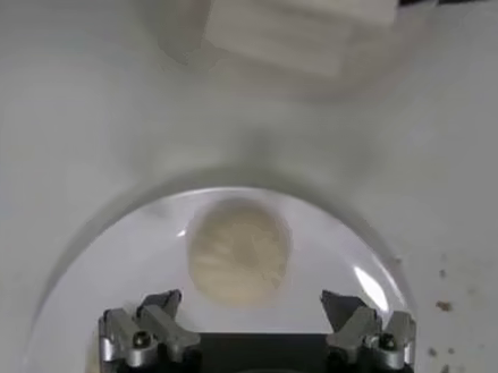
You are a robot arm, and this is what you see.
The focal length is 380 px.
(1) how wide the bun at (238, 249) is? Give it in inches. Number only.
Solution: 3.3
